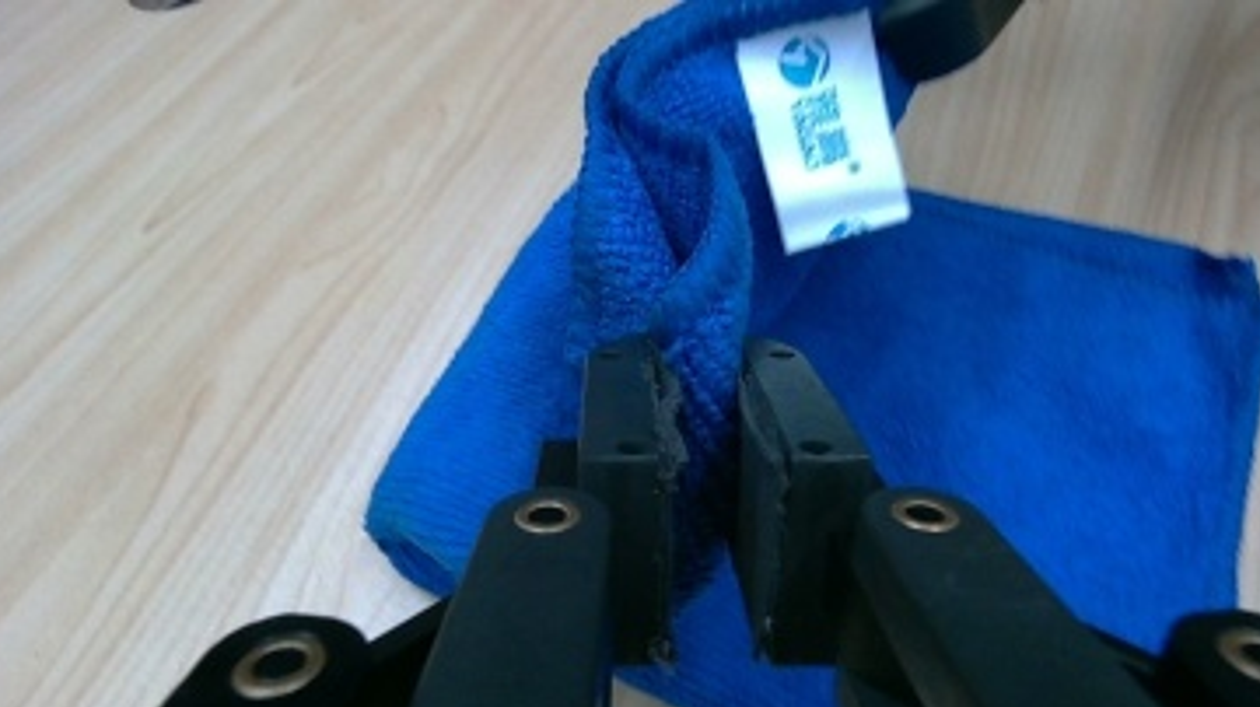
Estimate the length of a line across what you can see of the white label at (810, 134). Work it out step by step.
Real size ≈ 2.2 cm
Edges: (756, 148), (889, 115)
Size in pixels = sqrt((889 - 756)^2 + (148 - 115)^2) = 137 px
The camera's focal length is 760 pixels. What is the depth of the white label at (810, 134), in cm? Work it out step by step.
Depth = focal length * real size / size in pixels = 760 * 2.2 / 137 = 12.2 cm
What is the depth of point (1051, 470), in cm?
16.3
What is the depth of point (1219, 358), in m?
0.17
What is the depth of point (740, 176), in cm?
12.6
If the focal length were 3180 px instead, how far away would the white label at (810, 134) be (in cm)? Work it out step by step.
Depth = focal length * real size / size in pixels = 3180 * 2.2 / 137 = 51.1 cm
